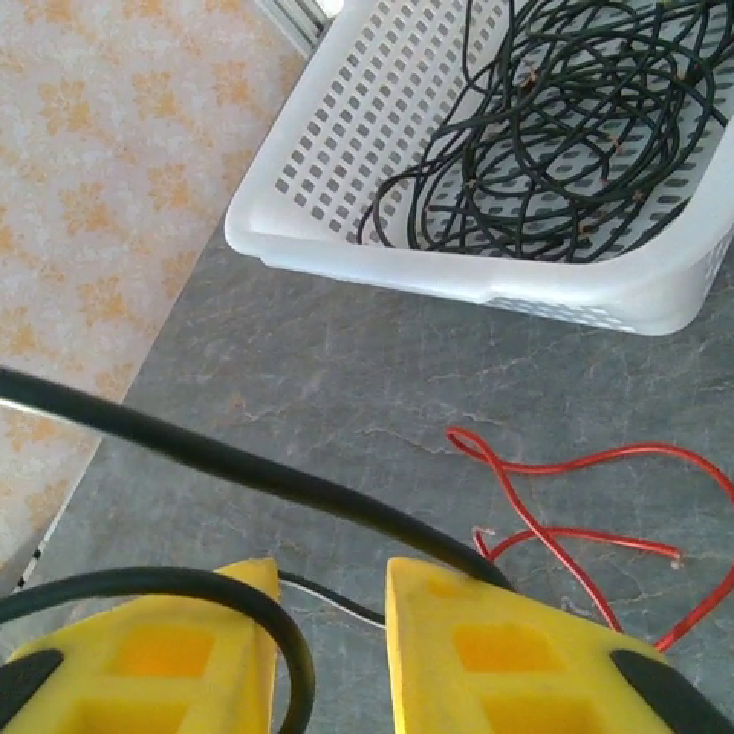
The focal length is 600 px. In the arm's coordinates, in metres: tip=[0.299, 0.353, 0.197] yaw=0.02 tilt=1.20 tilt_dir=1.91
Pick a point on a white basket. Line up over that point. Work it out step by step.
White basket: at (381, 80)
Going straight down, the gripper lands at: (665, 698)
Error right in the image: about -0.043 m
Error up in the image: about 0.342 m
Image right, in the arm's axes = (cos(yaw), sin(yaw)) = (cos(0.02), sin(0.02)) = (1.000, 0.020)
Image up, in the arm's axes = (-sin(yaw), cos(yaw)) = (-0.020, 1.000)
Move = error right * image right + error up * image up = -0.043 * (1.000, 0.020) + 0.342 * (-0.020, 1.000) = (-0.050, 0.341) m
Target = tip + move = (0.299, 0.353) + (-0.050, 0.341) = (0.249, 0.694) m
Length of the move = sqrt((-0.050)^2 + 0.341^2) = 0.345 m
Already lined up (within 0.02 m)? 0.345 >= 0.02, so no
